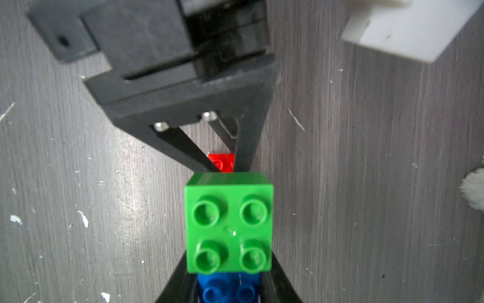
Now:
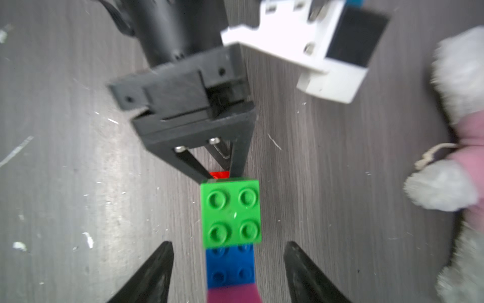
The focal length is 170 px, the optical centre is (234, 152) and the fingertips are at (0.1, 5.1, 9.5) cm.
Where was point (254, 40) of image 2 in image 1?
out of view
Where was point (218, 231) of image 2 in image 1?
[209, 254]
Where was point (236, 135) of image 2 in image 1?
[242, 109]
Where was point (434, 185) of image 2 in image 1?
out of view
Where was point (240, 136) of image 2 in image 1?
[249, 110]
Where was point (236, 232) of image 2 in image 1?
[235, 256]
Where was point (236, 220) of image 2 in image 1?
[235, 239]
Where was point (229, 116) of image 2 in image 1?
[231, 74]
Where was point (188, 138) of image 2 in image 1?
[169, 111]
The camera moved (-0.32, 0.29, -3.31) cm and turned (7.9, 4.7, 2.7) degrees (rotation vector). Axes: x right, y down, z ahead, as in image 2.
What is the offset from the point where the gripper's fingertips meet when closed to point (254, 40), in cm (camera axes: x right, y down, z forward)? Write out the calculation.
Match in image 1: out of view, so can't triangulate
Depth: about 9.0 cm
Right of the camera: about 1.0 cm
Down from the camera: about -5.6 cm
Offset = (right, down, depth) - fingertips = (1.0, -5.6, 9.0) - (0.1, 5.1, 9.5) = (0.9, -10.7, -0.5) cm
If I closed now, would that point be between the fingertips? no
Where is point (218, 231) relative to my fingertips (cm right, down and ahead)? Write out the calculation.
Match in image 1: (209, 254)
Lens distortion: small
With the camera's turn undone = (209, 254) rotated by (-7.9, -4.7, -2.7) degrees = (197, 293)
Shift in y = 293 - 231 = 62 px
Pixels from centre = 293 - 152 = 141 px
Depth = (focal length * move down - pixels from centre * move ahead) / shift = (170 * 0.29 - 141 * (-3.31)) / 62 = (49.3 - (-466.71)) / 62 = 516.01 / 62 = 8.3 cm
Right of the camera: about -0.8 cm
Down from the camera: about 3.6 cm
Offset = (right, down, depth) - fingertips = (-0.8, 3.6, 8.3) - (0.1, 5.1, 9.5) = (-0.9, -1.5, -1.2) cm
If I closed now, would that point be between the fingertips? no
